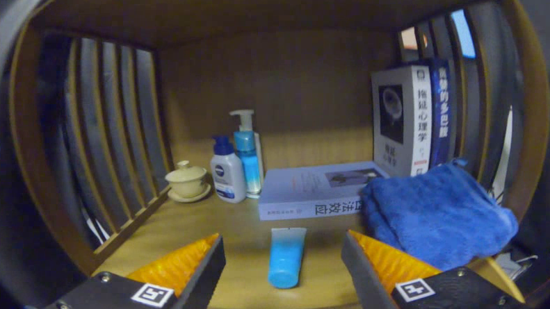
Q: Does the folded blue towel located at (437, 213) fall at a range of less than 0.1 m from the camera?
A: no
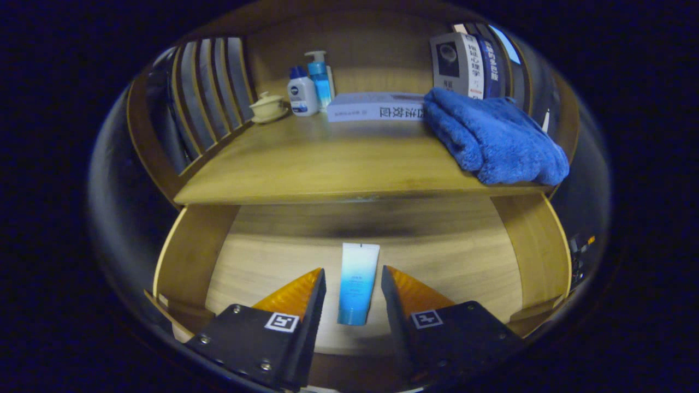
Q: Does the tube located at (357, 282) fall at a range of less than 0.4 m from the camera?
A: yes
